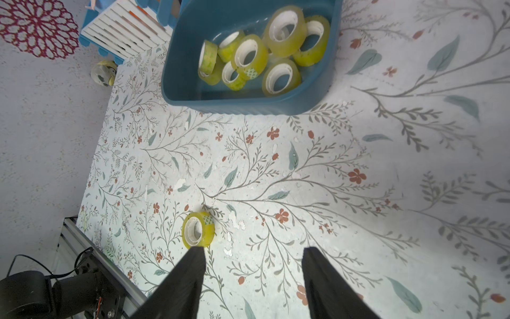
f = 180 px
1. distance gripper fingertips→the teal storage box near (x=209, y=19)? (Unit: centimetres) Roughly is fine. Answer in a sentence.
It measures 34 cm.
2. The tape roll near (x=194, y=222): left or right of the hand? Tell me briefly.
Left, that's it.
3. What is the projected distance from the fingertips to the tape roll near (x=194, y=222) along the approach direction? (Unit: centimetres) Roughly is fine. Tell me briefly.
Estimated 13 cm.
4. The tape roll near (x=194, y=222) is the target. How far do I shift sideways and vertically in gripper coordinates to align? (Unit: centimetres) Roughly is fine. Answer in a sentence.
You'd move 9 cm to the left and 11 cm down.
